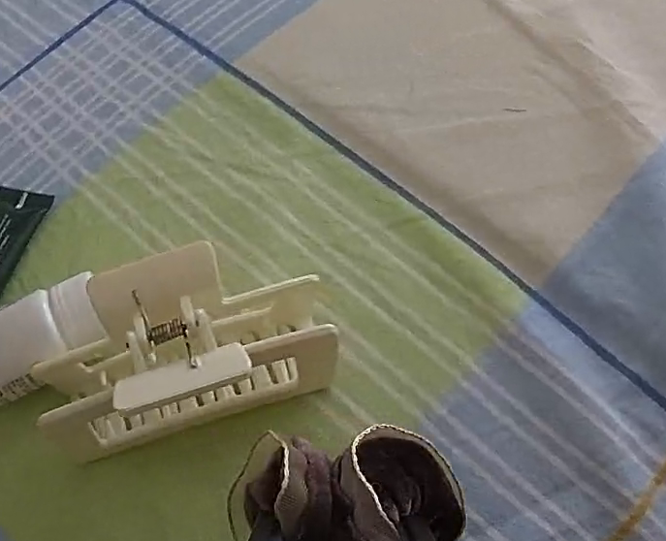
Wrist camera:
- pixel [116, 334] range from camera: 0.185m
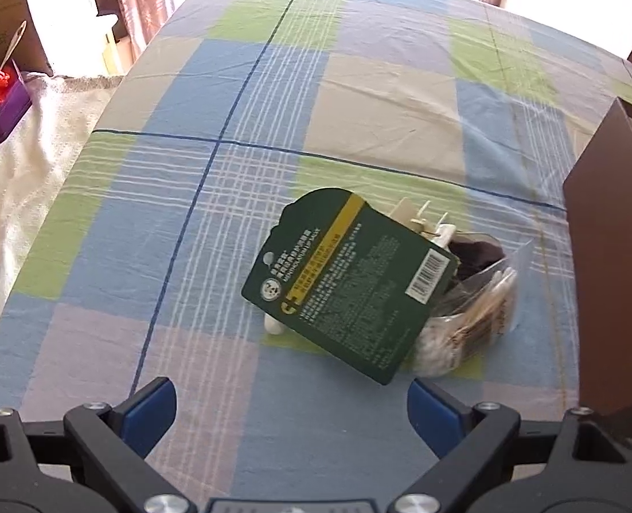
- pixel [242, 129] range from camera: 0.361m
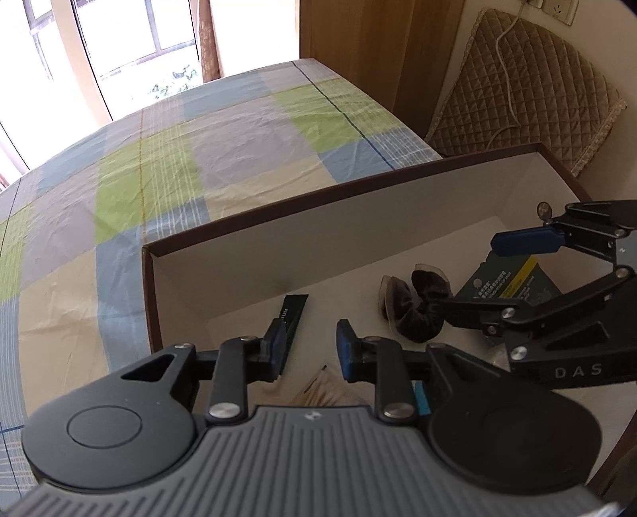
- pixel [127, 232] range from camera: 0.285m
